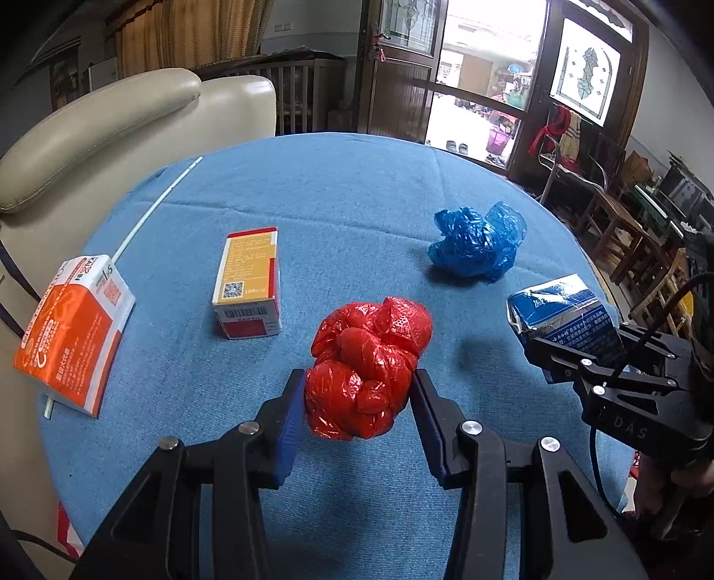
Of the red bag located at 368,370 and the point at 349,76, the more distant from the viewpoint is the point at 349,76.
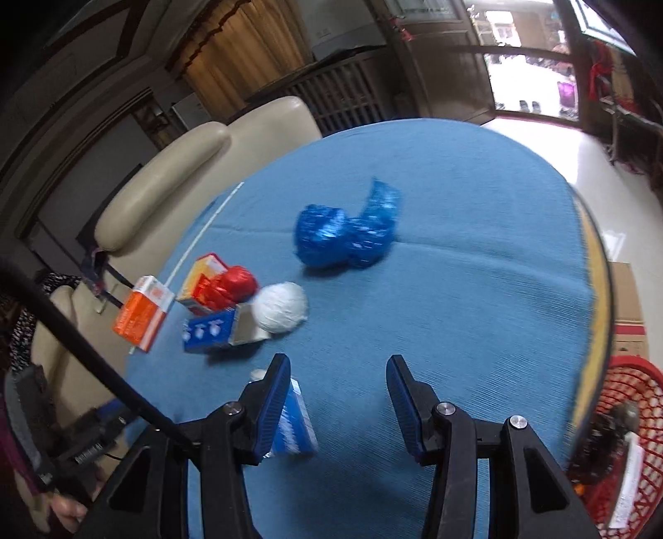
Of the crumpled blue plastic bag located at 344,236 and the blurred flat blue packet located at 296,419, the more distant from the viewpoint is the crumpled blue plastic bag.
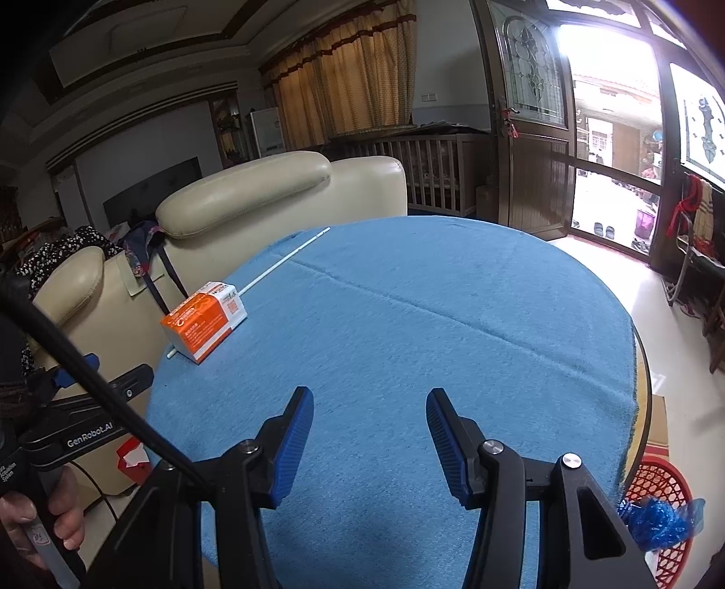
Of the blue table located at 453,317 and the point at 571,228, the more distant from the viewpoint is the point at 571,228.
